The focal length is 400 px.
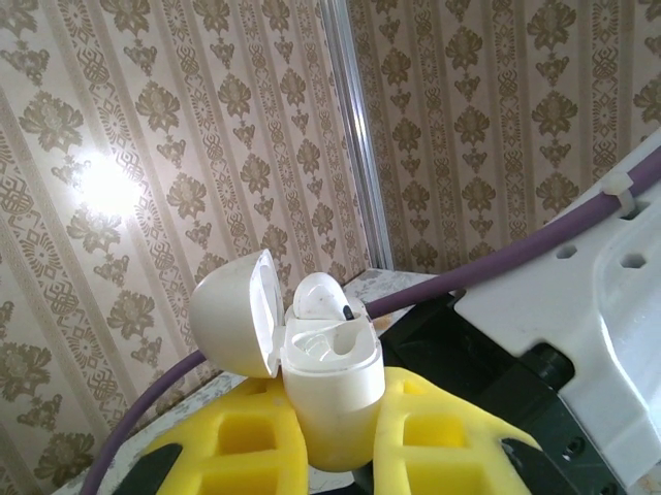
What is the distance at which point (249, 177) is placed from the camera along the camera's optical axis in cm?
71.9

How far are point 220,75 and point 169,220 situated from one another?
0.257 m

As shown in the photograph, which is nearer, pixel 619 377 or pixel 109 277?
pixel 619 377

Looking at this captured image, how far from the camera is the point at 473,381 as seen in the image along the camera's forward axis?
0.120m

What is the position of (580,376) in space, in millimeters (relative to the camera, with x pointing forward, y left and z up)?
(103, -64, -33)

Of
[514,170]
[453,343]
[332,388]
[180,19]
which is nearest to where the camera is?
[332,388]

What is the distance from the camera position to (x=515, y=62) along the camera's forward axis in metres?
0.666

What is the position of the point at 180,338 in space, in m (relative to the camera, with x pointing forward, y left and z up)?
(0.635, 0.244, -0.144)

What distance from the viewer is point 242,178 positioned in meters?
0.707

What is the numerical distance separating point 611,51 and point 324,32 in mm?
523

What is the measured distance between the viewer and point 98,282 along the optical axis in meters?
0.544

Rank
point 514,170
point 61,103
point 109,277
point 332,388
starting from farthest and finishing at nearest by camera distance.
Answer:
point 514,170 > point 109,277 > point 61,103 > point 332,388

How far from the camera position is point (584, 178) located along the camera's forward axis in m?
0.663

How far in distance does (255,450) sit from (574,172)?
74.7 cm

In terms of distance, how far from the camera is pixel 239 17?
0.684 meters

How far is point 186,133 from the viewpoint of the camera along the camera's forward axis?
626 mm

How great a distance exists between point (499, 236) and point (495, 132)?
203 mm

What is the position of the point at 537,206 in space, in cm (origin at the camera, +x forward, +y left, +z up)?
(72.8, -37.0, 7.5)

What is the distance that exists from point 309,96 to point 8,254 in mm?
574

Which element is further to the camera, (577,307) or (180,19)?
(180,19)

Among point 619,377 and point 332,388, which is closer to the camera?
point 332,388

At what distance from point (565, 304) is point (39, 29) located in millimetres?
625

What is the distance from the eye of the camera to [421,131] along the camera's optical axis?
2.682 ft
